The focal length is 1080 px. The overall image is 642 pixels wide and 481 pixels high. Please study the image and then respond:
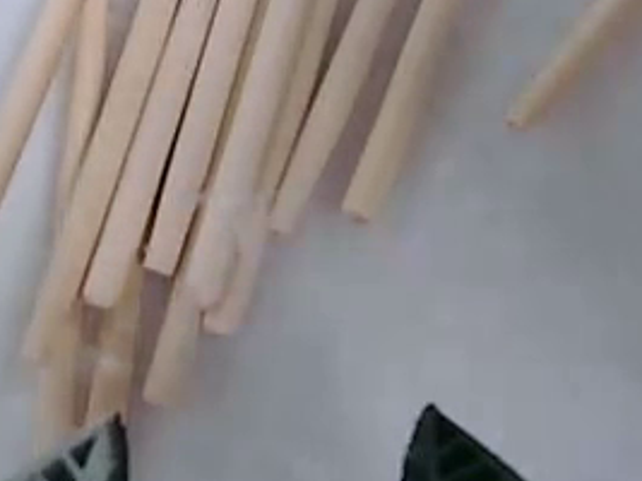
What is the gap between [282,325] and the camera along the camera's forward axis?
0.164m

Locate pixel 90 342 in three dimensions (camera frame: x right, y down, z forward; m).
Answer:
(-0.037, 0.016, 0.169)

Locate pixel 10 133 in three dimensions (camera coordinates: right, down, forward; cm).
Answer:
(-5.1, -1.8, 17.4)

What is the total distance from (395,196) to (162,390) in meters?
0.046

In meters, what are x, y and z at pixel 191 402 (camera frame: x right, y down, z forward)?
(-0.020, 0.025, 0.165)

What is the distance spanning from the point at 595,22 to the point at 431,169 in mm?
31

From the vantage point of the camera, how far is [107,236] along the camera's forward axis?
166 millimetres

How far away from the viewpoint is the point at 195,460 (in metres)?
0.163

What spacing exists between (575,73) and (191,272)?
0.063 m

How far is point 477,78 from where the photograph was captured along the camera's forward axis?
0.544 ft

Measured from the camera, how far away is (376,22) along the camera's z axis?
0.553 feet

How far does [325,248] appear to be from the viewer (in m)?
0.165

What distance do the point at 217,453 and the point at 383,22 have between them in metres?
0.070

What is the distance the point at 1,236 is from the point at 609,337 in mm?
95

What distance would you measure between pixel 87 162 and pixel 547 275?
0.234 feet

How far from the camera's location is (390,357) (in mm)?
160

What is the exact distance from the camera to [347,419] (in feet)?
0.526

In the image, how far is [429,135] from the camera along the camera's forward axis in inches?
6.52
